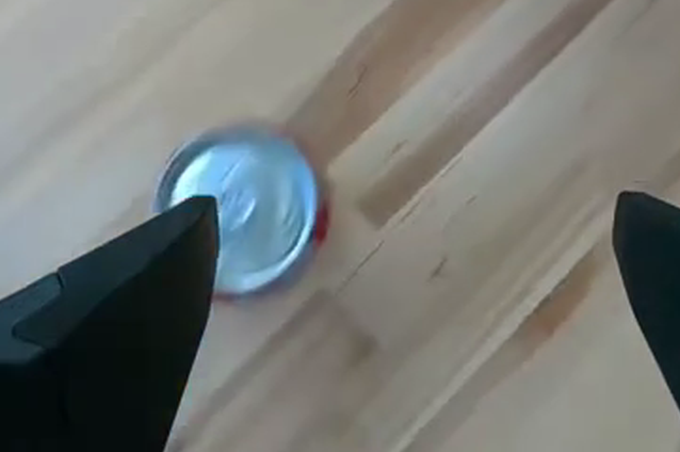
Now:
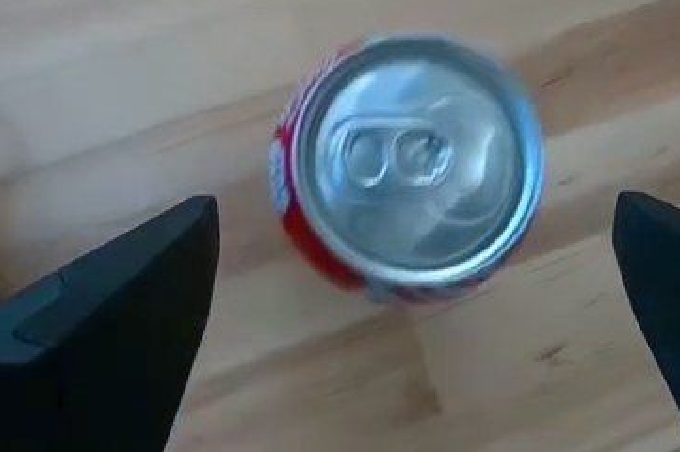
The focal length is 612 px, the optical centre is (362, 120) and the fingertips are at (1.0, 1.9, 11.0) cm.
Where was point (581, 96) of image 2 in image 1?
[383, 82]
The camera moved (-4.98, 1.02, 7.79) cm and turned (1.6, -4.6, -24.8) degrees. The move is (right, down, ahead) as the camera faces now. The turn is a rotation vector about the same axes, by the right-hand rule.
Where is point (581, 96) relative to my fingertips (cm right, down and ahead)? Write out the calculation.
Same point in image 1: (383, 82)
Lens distortion: small
With the camera's turn undone = (383, 82) rotated by (-1.6, 4.6, 24.8) degrees = (441, 121)
Disparity in x = 441 - 581 = -140 px
Pixels from centre = 441 - 362 = 79 px
Depth = (focal length * move right - pixels from centre * move ahead) / disparity = (612 * (-4.98) - 79 * 7.79) / (-140) = (-3047.76 - 615.41) / (-140) = -3663.17 / (-140) = 26.2 cm
Right of the camera = (x - centre x) * depth / focal length = (581 - 362) * 26.2 / 612 = 9.4 cm
Down from the camera = (y - centre y) * depth / focal length = (96 - 120) * 26.2 / 612 = -1.0 cm
From the fingertips = (right, down, depth) - fingertips = (9.4, -1.0, 26.2) - (1.0, 1.9, 11.0) = (8.4, -2.9, 15.2) cm
Between the fingers? no
